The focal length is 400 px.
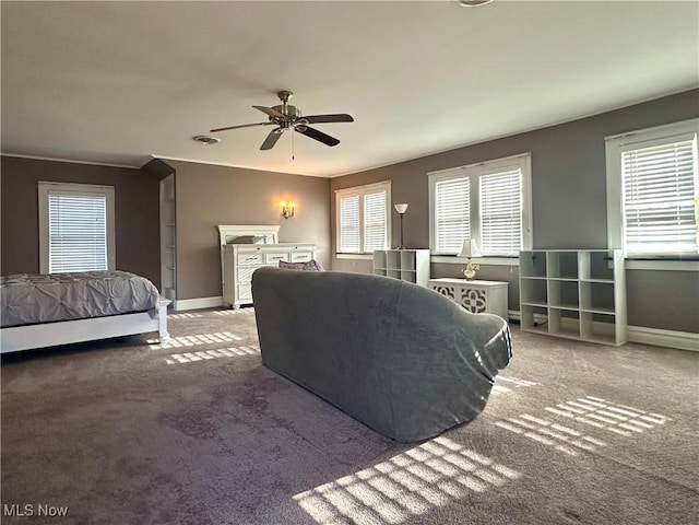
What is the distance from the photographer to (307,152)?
20.2ft

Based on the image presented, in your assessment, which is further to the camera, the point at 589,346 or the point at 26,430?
the point at 589,346

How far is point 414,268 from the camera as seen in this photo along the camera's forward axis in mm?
6422

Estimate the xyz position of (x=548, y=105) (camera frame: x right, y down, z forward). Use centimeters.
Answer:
(210, -165, 424)

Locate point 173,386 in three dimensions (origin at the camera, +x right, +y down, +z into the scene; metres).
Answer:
(-1.34, 0.94, 3.05)

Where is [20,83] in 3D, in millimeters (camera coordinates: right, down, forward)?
(-2827, -1533, 3453)

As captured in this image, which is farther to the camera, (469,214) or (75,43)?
(469,214)

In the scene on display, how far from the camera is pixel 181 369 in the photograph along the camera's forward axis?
11.5ft

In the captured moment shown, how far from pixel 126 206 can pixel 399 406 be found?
263 inches

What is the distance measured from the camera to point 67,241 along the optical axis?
655 cm

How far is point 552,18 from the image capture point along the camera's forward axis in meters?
2.59

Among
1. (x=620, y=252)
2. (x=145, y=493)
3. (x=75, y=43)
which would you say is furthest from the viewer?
(x=620, y=252)

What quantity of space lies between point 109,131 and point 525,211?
17.4ft

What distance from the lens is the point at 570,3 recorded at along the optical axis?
8.00 feet

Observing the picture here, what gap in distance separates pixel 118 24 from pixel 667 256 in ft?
16.7

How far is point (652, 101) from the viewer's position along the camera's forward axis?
4.09 meters

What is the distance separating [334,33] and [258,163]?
4442 mm

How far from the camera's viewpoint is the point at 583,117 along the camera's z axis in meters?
4.59

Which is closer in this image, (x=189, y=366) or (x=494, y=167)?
(x=189, y=366)

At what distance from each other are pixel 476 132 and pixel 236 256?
4.08m

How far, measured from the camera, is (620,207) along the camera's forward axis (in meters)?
4.32

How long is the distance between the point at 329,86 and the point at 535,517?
3.43 metres

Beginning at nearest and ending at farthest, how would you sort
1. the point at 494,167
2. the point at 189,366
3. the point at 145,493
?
the point at 145,493, the point at 189,366, the point at 494,167
